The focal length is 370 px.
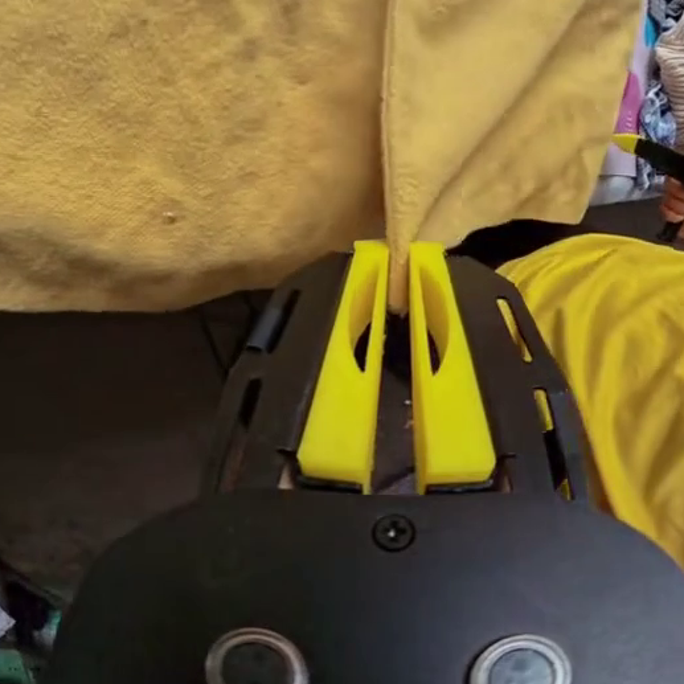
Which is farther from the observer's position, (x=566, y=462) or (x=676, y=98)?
(x=676, y=98)

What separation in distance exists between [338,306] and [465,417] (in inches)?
1.65

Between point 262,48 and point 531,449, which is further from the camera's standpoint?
point 262,48

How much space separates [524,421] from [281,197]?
0.134 metres

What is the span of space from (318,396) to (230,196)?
0.103 metres

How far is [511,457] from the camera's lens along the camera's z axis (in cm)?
6.7

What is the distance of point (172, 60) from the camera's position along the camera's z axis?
102mm

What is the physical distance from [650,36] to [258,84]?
648 mm

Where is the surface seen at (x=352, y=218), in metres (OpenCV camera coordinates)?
(0.005, -0.063, 0.185)

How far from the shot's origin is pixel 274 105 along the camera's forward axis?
0.133 m

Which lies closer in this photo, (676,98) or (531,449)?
(531,449)

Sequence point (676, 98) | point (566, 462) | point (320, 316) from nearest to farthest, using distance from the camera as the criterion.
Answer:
1. point (566, 462)
2. point (320, 316)
3. point (676, 98)

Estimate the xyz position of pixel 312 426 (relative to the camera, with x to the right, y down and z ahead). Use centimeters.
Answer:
(-0.6, 1.7, 7.5)

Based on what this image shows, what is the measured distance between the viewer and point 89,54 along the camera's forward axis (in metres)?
0.087

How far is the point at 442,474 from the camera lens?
0.066 m

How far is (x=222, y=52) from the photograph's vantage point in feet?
0.357

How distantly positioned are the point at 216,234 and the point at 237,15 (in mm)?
90

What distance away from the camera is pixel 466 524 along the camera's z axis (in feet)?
0.178

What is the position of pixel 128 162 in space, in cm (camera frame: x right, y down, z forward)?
(-8.2, -6.2, 11.6)

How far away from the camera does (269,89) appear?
128mm

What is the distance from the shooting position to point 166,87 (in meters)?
0.107

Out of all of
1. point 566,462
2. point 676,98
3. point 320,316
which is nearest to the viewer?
point 566,462

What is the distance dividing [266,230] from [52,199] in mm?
91
